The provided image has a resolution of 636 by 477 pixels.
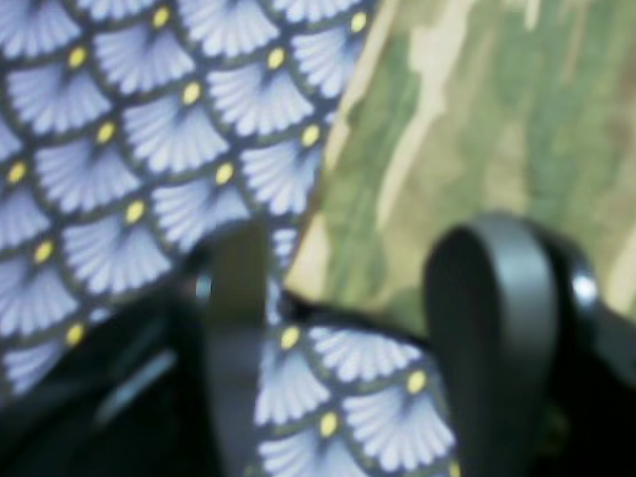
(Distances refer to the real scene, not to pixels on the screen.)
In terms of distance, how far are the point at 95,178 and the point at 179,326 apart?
128mm

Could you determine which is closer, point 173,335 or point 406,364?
point 173,335

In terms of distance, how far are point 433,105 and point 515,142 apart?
0.089ft

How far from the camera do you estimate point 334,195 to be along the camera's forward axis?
7.81 inches

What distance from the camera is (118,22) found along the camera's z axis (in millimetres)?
218

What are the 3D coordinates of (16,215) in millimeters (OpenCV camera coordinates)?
(-88, -6, 205)

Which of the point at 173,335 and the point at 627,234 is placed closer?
the point at 173,335

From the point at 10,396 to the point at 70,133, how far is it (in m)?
0.079

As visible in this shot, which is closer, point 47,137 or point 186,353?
point 186,353

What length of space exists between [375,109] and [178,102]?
5.9 cm

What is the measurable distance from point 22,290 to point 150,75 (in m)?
0.074

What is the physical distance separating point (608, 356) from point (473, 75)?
14.1 cm

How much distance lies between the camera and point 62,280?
0.199m

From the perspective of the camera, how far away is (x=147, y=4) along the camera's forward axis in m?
0.219

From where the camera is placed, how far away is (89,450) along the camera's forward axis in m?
0.075

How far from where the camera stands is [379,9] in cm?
21.2

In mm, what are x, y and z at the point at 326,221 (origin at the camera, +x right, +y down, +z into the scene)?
(3, -5, 196)

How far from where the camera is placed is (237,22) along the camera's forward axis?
0.216m

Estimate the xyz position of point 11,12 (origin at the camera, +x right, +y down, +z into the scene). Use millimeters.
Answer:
(-94, -69, 221)

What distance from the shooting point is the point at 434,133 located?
0.660 ft

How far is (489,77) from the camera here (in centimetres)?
20.5
